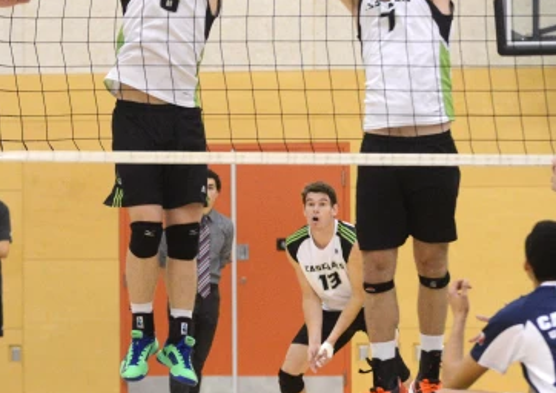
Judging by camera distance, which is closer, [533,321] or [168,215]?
[533,321]

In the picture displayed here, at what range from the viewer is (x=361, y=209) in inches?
619

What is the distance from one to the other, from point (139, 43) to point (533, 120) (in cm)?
1291

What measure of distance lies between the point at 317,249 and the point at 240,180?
922cm

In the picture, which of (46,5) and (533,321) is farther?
(46,5)

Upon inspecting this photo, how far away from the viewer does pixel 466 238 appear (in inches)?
1135

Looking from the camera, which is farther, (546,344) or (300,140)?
(300,140)

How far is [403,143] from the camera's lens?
1573 cm

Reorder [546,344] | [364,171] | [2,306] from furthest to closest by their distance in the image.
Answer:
[2,306]
[364,171]
[546,344]

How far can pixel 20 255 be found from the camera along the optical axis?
29.9 meters

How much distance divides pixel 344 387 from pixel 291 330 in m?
0.79

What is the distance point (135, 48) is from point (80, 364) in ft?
47.2

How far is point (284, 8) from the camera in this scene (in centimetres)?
2967

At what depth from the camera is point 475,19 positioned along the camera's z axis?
94.4ft

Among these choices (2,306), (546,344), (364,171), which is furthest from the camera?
(2,306)

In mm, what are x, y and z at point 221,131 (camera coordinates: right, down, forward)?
(-547, -637, 29452)

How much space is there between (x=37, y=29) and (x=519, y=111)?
541 cm

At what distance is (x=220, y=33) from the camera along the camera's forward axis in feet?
95.7

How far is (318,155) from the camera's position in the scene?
15068 mm

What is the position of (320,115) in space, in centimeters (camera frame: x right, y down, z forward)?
(41, -78, 2929)

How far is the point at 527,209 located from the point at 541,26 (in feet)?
6.47

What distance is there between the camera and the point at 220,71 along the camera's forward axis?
2951 cm

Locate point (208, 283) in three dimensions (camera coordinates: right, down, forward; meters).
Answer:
(-0.56, 0.70, 24.39)
